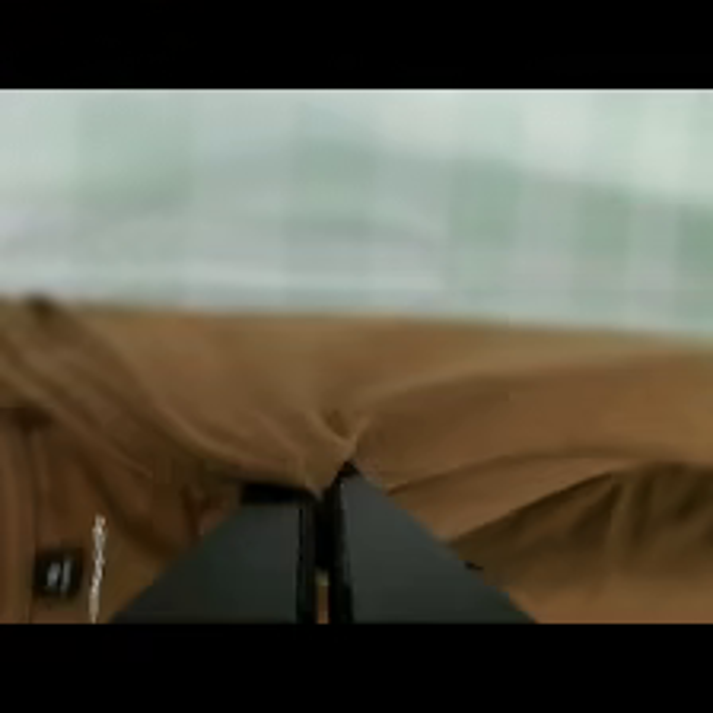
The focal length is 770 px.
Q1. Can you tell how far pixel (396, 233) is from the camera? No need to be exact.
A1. From the lens, pixel (396, 233) is about 327 millimeters away.

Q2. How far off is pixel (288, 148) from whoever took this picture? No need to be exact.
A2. Pixel (288, 148) lies at roughly 299 millimeters from the camera.

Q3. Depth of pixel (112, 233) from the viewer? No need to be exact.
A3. The estimated depth of pixel (112, 233) from the camera is 268 millimeters.

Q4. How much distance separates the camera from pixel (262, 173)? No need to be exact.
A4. The distance between the lens and pixel (262, 173) is 294 millimeters.

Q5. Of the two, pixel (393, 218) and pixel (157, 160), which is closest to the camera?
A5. Between pixel (393, 218) and pixel (157, 160), the one closer to the camera is pixel (157, 160).

